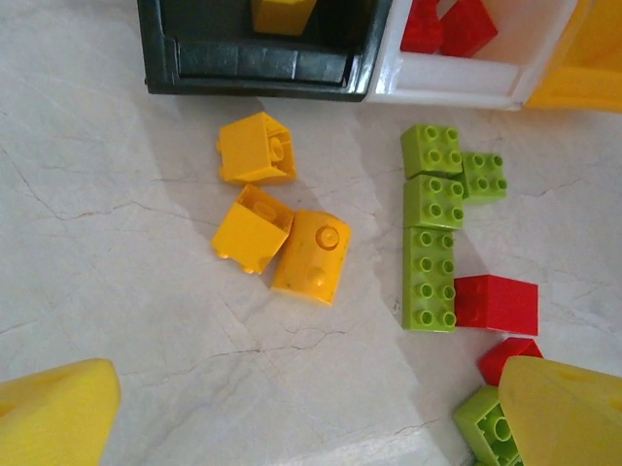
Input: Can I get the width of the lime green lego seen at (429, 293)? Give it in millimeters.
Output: About 32 mm.
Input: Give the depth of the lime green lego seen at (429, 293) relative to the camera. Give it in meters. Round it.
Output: About 0.23 m.
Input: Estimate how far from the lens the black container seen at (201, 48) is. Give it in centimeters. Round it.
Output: About 18 cm.
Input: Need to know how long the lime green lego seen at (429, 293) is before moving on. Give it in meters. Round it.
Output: About 0.06 m.
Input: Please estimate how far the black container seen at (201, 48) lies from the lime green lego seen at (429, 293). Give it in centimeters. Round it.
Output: About 18 cm.
